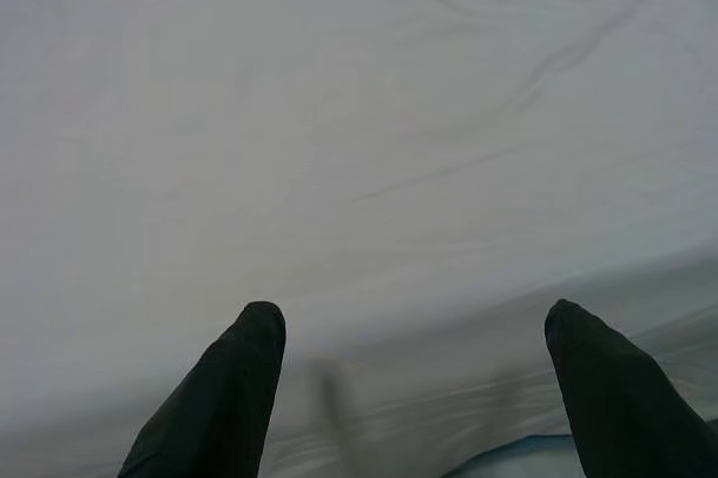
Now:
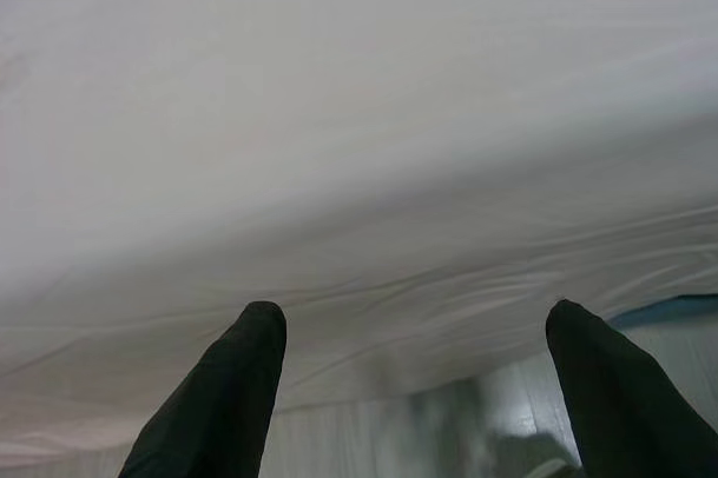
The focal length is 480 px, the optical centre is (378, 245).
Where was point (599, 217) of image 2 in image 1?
[377, 392]
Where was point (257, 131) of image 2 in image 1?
[92, 327]
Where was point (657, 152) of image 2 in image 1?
[399, 348]
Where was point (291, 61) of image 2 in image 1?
[130, 270]
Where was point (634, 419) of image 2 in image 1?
on the gripper
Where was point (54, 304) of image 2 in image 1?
out of view
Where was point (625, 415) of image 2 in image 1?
on the gripper
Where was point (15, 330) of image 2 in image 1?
out of view
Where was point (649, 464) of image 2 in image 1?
on the gripper
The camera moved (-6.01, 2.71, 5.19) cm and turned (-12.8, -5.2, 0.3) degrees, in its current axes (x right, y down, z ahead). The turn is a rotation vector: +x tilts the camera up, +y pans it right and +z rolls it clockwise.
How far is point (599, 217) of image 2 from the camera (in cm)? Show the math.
Same point in image 1: (377, 392)
Lens distortion: small
Corrected for the turn = (377, 392) rotated by (12.8, 5.2, -0.3) degrees = (420, 281)
Disparity in x = 420 − 599 = -179 px
Pixels from centre = 420 − 378 = 42 px
Depth = (focal length × move right − pixels from centre × move ahead) / disparity = (480 × (-6.01) − 42 × 5.19) / (-179) = (-2884.8 − 217.98) / (-179) = -3102.78 / (-179) = 17.3 cm
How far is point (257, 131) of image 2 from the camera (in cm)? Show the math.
Same point in image 1: (92, 327)
Lens distortion: small
Corrected for the turn = (92, 327) rotated by (12.8, 5.2, -0.3) degrees = (151, 219)
Disparity in x = 151 − 257 = -106 px
Pixels from centre = 151 − 378 = -227 px
Depth = (focal length × move right − pixels from centre × move ahead) / disparity = (480 × (-6.01) − (-227) × 5.19) / (-106) = (-2884.8 − (-1178.13)) / (-106) = -1706.67 / (-106) = 16.1 cm
